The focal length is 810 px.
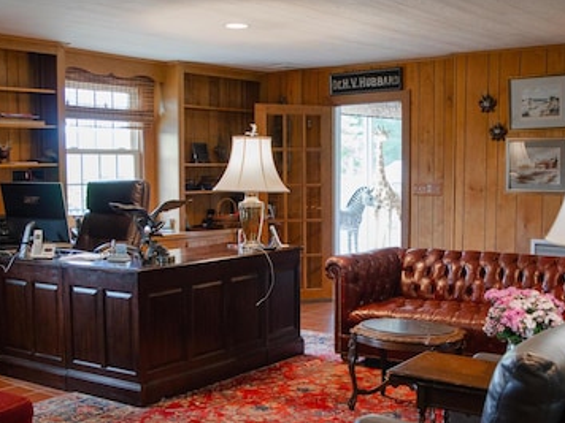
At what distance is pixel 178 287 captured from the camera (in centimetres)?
484

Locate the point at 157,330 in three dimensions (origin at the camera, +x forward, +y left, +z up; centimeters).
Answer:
(472, 73, -70)

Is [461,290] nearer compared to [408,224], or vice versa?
[461,290]

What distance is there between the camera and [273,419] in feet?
14.3

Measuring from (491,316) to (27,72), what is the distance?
479cm

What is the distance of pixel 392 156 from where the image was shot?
10.6m

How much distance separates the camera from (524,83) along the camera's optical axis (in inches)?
272

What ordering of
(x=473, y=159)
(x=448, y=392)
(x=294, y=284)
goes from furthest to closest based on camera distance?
(x=473, y=159)
(x=294, y=284)
(x=448, y=392)

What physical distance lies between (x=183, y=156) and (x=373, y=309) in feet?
10.4

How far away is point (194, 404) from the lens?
15.2 ft

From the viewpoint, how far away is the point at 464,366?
11.6 ft

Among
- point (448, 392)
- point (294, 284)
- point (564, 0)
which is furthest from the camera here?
point (294, 284)

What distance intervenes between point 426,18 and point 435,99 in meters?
2.04

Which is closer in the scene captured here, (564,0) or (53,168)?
(564,0)

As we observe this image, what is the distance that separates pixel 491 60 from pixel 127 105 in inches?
133

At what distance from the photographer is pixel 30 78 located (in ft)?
22.5

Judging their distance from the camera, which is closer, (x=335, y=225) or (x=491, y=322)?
(x=491, y=322)

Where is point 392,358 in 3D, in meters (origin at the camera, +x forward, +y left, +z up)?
(5.38, -0.75, -1.00)

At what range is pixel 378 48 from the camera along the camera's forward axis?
6945 millimetres

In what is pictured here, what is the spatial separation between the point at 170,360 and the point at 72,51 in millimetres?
3437

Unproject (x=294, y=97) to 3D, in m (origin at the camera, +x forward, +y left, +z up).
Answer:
(8.53, -0.13, 1.19)

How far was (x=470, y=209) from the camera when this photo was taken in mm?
7299

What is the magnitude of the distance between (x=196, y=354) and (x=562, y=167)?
11.9 ft
